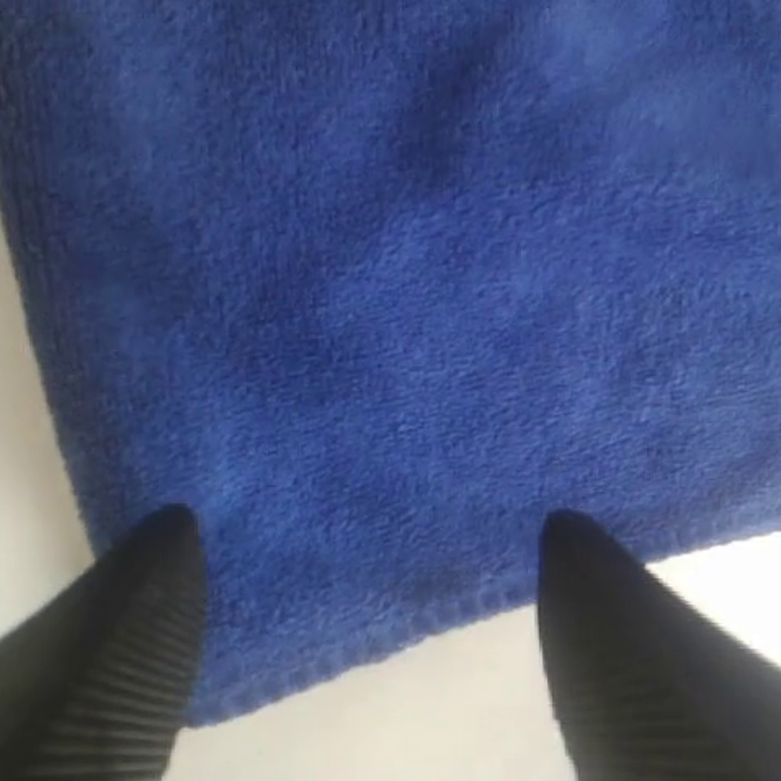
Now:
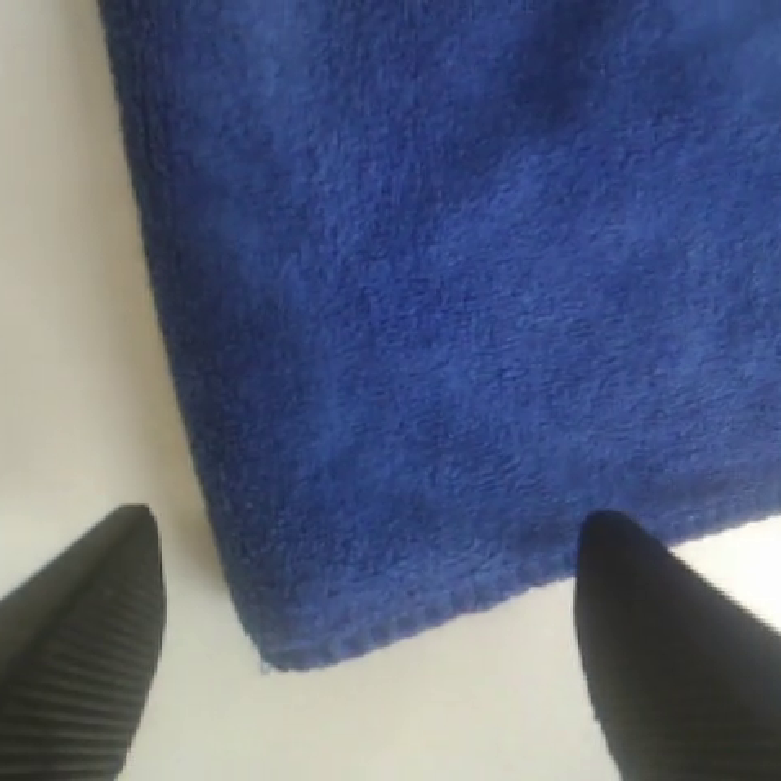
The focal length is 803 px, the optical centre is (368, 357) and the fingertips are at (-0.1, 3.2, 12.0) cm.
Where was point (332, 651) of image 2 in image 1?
[221, 710]
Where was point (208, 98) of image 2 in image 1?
[81, 179]
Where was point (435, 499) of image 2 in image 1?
[329, 554]
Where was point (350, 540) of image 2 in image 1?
[237, 600]
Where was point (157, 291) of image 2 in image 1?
[41, 367]
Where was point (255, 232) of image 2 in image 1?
[136, 305]
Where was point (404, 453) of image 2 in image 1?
[298, 510]
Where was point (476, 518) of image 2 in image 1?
[371, 571]
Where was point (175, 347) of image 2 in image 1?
[59, 422]
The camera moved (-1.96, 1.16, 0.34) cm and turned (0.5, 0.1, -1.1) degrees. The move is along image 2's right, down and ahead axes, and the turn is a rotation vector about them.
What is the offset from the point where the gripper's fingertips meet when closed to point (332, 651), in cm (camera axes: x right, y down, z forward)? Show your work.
In image 1: (221, 710)
Lens distortion: small
Corrected for the turn = (221, 710) rotated by (-0.5, -0.1, 1.1) degrees = (212, 716)
Disparity in x = 212 - 332 = -120 px
Pixels from centre = 212 - 368 = -156 px
Depth = (focal length * move right - pixels from centre * move ahead) / disparity = (803 * (-1.96) - (-156) * 0.34) / (-120) = (-1573.88 - (-53.04)) / (-120) = -1520.84 / (-120) = 12.7 cm
Right of the camera = (x - centre x) * depth / focal length = (332 - 368) * 12.7 / 803 = -0.6 cm
Down from the camera = (y - centre y) * depth / focal length = (651 - 357) * 12.7 / 803 = 4.6 cm
From the fingertips = (right, down, depth) - fingertips = (-0.6, 4.6, 12.7) - (-0.1, 3.2, 12.0) = (-0.5, 1.4, 0.7) cm
Between the fingers? maybe
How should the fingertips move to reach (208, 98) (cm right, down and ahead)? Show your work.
In image 1: (81, 179)
Lens distortion: small
Corrected for the turn = (81, 179) rotated by (-0.5, -0.1, 1.1) degrees = (83, 181)
Disparity in x = 83 - 208 = -125 px
Pixels from centre = 83 - 368 = -285 px
Depth = (focal length * move right - pixels from centre * move ahead) / disparity = (803 * (-1.96) - (-285) * 0.34) / (-125) = (-1573.88 - (-96.9)) / (-125) = -1476.98 / (-125) = 11.8 cm
Right of the camera = (x - centre x) * depth / focal length = (208 - 368) * 11.8 / 803 = -2.4 cm
Down from the camera = (y - centre y) * depth / focal length = (98 - 357) * 11.8 / 803 = -3.8 cm
From the fingertips = (right, down, depth) - fingertips = (-2.4, -3.8, 11.8) - (-0.1, 3.2, 12.0) = (-2.3, -7.0, -0.2) cm
Between the fingers? no
